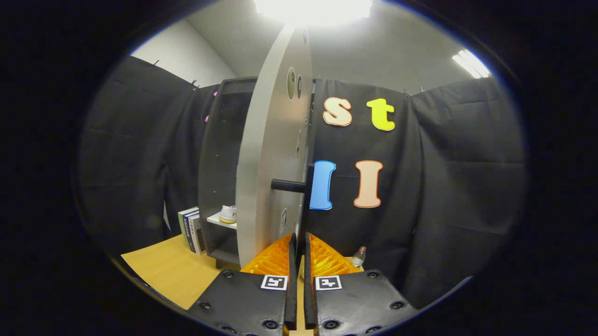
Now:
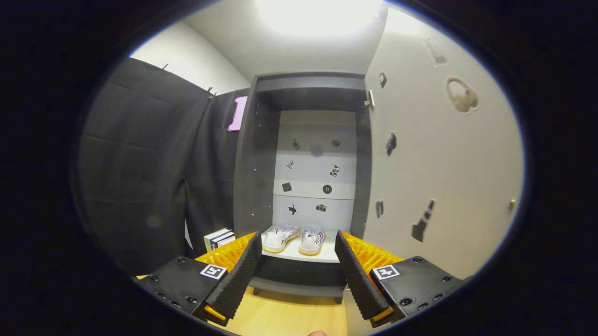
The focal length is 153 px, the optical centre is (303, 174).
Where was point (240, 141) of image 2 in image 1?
[205, 135]
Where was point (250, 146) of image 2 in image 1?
[213, 138]
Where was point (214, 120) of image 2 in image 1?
[194, 111]
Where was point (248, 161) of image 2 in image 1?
[212, 150]
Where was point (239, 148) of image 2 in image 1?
[204, 140]
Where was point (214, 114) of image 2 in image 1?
[195, 106]
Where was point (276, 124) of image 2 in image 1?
[241, 119]
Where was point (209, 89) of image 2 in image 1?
[193, 82]
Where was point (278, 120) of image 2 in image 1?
[243, 116]
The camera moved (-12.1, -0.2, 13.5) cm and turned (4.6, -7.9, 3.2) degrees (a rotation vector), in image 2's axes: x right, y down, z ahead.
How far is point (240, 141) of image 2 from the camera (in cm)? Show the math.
Match in image 1: (205, 135)
Lens distortion: too large to triangulate
Depth ≈ 40.0 cm
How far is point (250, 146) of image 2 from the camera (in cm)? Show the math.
Match in image 1: (213, 138)
Lens distortion: too large to triangulate
Depth ≈ 44.3 cm
